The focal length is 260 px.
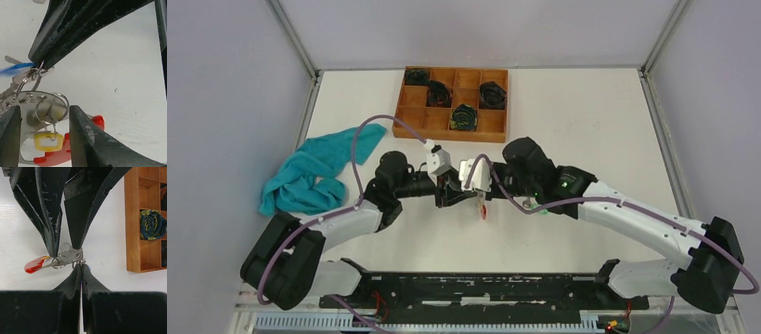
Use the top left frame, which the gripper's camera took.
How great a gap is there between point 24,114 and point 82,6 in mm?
80

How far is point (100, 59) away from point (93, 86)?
2.00 inches

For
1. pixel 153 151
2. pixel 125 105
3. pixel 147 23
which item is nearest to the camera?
pixel 153 151

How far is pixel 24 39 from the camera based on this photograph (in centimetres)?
37.2

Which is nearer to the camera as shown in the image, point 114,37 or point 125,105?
point 125,105

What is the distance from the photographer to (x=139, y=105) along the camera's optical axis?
353mm

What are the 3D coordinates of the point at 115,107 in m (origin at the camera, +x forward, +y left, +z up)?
(0.342, -0.040, -0.031)

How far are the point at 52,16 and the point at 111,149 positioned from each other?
0.070 metres

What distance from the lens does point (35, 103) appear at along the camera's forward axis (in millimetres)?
155

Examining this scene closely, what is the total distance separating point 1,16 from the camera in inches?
15.31

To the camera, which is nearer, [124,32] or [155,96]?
[155,96]

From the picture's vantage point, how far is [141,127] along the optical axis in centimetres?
33.4

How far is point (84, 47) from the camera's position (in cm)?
39.0

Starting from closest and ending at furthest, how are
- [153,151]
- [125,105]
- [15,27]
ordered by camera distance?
[153,151] < [125,105] < [15,27]

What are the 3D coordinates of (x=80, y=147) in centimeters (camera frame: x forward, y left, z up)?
(9.6, 0.1, -2.3)

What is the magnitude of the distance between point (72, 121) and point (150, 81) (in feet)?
0.893

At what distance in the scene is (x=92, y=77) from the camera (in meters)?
0.360

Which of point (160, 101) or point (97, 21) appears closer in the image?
point (97, 21)

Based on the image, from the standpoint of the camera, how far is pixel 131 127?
13.01 inches

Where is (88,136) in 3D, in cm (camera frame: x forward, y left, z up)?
(9.8, -0.2, -1.9)

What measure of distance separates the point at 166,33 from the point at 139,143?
204 millimetres

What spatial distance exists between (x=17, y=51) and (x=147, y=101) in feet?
0.616

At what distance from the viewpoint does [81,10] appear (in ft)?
0.346
